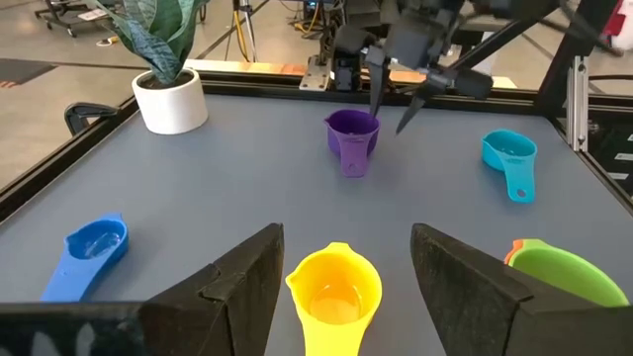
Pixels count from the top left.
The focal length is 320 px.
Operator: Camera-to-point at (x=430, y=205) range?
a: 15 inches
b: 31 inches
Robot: a
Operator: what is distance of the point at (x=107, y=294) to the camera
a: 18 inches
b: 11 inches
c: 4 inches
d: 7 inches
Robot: b
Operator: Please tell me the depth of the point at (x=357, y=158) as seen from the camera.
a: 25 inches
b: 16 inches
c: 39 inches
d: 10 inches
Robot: b
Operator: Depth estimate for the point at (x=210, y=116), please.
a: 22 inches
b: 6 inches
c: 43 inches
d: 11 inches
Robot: a
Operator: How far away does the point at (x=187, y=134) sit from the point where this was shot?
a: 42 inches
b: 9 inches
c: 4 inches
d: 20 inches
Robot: d
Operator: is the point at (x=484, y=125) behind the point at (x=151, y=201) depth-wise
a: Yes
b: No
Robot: a
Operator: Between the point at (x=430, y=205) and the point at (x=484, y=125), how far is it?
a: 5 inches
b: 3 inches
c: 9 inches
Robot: c
